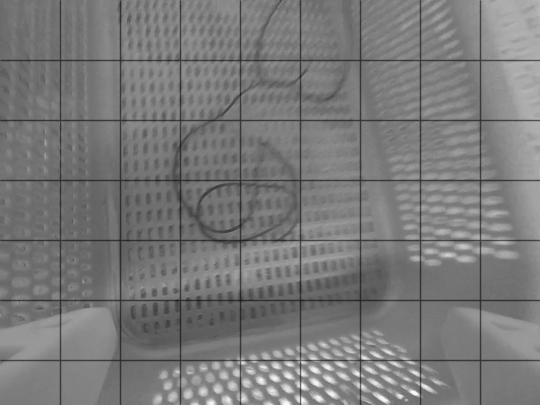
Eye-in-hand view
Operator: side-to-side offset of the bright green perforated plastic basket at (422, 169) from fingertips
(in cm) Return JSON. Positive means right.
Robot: {"right_cm": 9.4}
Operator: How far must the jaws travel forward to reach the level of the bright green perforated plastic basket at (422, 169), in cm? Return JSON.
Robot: {"answer_cm": 13.7}
